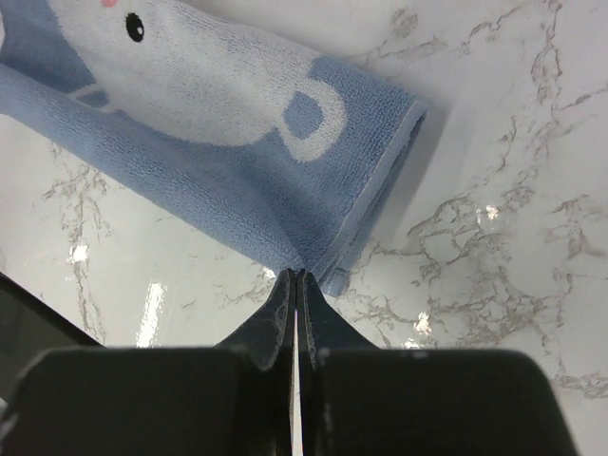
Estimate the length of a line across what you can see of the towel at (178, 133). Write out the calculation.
True size ≈ 9.7 cm
Endpoints: (150, 199), (228, 21)
Size in the image = √((228 - 150)² + (199 - 21)²) = 194 px
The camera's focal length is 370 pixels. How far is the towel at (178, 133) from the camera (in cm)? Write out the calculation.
Depth = focal length · true size / size in the image = 370 · 9.7 / 194 = 18.5 cm
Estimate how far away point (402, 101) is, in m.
0.16
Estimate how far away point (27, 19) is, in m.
0.22
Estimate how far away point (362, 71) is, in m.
0.17
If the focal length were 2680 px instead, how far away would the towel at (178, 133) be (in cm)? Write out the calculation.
Depth = focal length · true size / size in the image = 2680 · 9.7 / 194 = 134.0 cm
